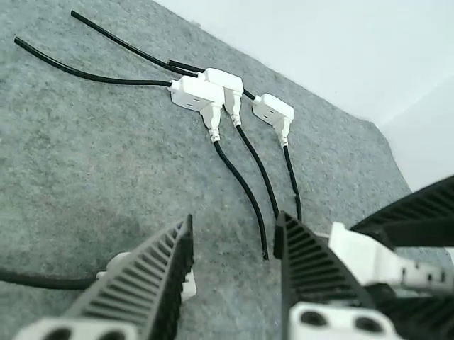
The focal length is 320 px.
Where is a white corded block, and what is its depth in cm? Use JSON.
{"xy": [270, 109], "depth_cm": 40.7}
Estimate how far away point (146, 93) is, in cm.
30.7
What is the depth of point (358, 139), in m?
0.64
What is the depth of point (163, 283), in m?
0.09
